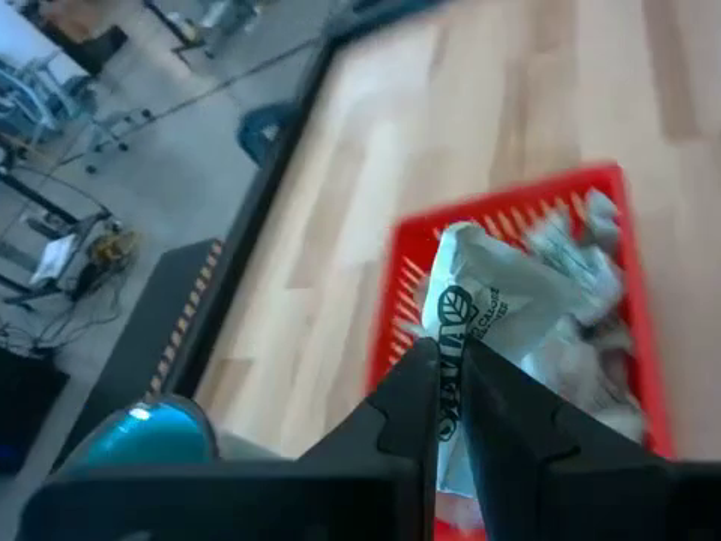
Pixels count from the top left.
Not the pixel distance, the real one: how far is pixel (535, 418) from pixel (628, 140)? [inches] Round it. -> Roughly 10 in in a straight line.
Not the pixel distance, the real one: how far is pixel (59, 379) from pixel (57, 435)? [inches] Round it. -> Roughly 12 in in a straight line.
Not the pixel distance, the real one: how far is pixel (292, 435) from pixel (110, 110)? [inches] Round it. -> Roughly 200 in in a straight line.
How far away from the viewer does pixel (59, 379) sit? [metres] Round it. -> Close to 2.36 m.
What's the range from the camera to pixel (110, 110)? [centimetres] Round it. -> 459 cm or so.
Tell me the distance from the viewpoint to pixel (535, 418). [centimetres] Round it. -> Estimated at 7 cm.
